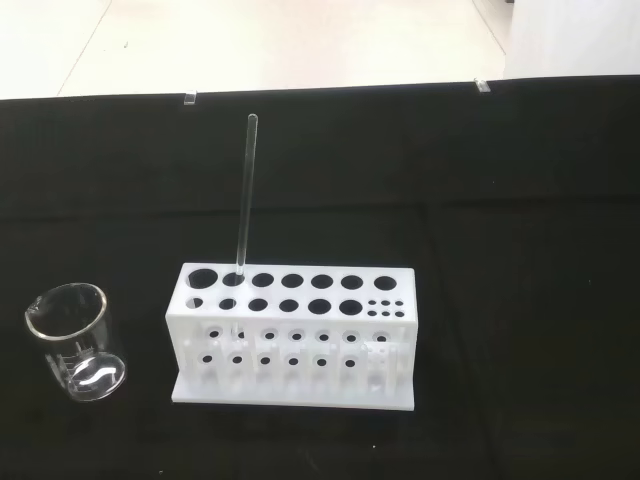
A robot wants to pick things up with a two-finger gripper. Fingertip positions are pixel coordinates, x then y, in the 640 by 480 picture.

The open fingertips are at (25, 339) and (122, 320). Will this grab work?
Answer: Yes

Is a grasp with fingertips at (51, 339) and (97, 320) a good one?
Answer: No

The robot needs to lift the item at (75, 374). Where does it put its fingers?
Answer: [[23, 351], [122, 309]]

